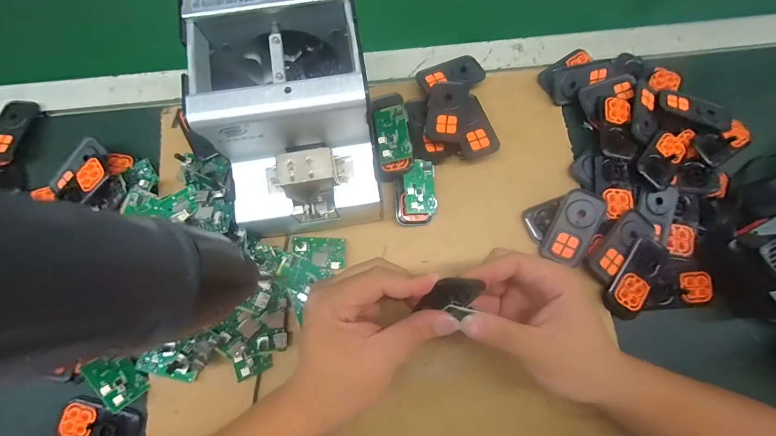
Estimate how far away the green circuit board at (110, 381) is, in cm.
30.9
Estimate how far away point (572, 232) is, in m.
0.321
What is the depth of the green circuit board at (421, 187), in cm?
33.4
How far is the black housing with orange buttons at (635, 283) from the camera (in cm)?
32.2
